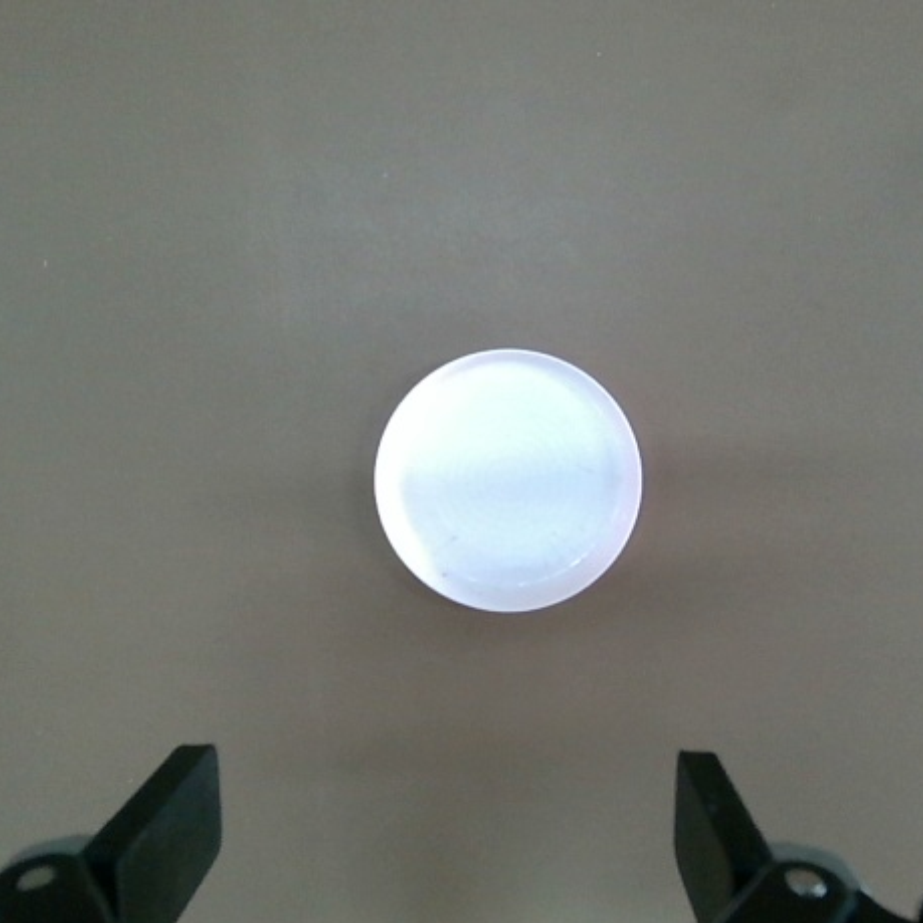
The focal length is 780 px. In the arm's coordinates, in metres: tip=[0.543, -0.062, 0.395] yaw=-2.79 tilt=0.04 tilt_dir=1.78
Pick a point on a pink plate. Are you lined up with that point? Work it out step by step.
Pink plate: at (507, 483)
Going straight down, the gripper lands at: (488, 482)
Gap right in the image ≈ 0.014 m
Gap up in the image ≈ -0.001 m
Image right, in the arm's axes = (cos(yaw), sin(yaw)) = (cos(-2.79), sin(-2.79)) = (-0.939, -0.344)
Image up, in the arm's axes = (-sin(yaw), cos(yaw)) = (0.344, -0.939)
Move = gap right × image right + gap up × image up = 0.014 × (-0.939, -0.344) + (-0.001) × (0.344, -0.939) = (-0.013, -0.004) m
Target = tip + move = (0.543, -0.062) + (-0.013, -0.004) = (0.530, -0.066) m
Distance to move = √((-0.013)² + (-0.004)²) = 0.014 m
Lined up (within 0.02 m)? 0.014 < 0.02, so yes
